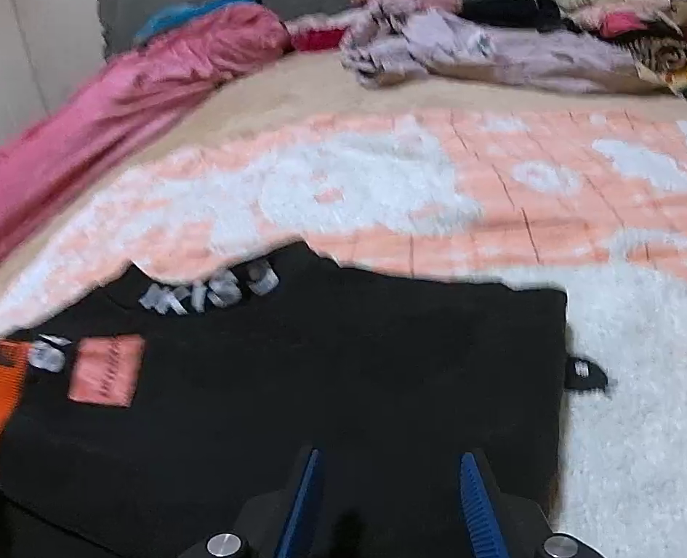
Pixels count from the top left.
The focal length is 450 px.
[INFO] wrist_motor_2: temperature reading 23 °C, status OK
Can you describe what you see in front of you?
A black garment with patches and pale lettering at its neckline lies on a peach-and-white blanket, with piles of clothes or fabric behind it and my gripper's two blue-lined fingers at the bottom.

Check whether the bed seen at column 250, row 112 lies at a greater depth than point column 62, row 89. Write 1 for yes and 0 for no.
0

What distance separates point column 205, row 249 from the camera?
353 millimetres.

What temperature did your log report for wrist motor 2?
23 °C

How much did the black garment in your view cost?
I can't tell its price from the photo.

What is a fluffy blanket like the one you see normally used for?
Keeping someone warm.

